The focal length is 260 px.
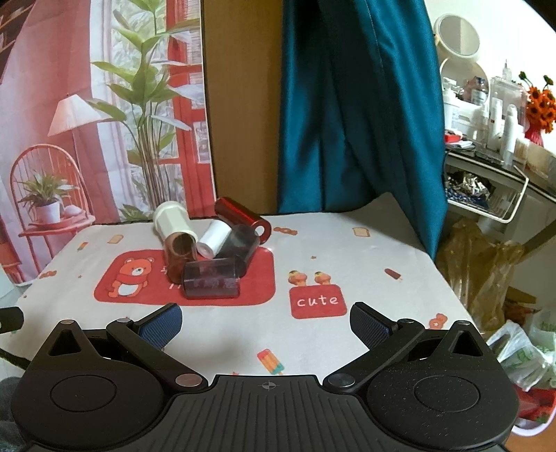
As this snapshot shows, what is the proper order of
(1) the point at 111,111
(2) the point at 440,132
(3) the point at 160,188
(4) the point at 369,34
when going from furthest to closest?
(3) the point at 160,188
(1) the point at 111,111
(2) the point at 440,132
(4) the point at 369,34

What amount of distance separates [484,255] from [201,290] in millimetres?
877

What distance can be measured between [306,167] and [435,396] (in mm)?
640

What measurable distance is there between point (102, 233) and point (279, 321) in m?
0.605

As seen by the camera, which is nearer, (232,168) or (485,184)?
(485,184)

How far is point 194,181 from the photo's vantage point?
2.896ft

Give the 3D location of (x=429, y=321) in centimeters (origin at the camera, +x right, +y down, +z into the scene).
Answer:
(28.1, 13.4, 37.1)

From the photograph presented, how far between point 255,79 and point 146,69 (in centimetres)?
38.1

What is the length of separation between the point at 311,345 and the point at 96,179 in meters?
0.905

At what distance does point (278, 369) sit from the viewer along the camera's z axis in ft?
1.090

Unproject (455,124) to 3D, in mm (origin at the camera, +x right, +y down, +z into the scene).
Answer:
(615, -384, 616)

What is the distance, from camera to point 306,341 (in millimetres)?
370

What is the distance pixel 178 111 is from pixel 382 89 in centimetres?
63.4

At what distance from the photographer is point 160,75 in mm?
662

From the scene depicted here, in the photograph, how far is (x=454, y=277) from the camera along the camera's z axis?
727 mm

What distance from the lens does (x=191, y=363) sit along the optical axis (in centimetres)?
34.1

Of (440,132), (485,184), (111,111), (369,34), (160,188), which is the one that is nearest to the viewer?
(369,34)

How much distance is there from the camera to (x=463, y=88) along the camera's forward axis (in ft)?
1.856

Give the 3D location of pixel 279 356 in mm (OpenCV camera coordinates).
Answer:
(19, 163, 350)

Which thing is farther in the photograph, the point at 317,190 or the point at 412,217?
the point at 317,190

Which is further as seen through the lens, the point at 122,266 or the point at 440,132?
the point at 122,266

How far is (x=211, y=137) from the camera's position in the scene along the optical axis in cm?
80.7

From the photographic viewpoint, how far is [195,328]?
1.305 ft
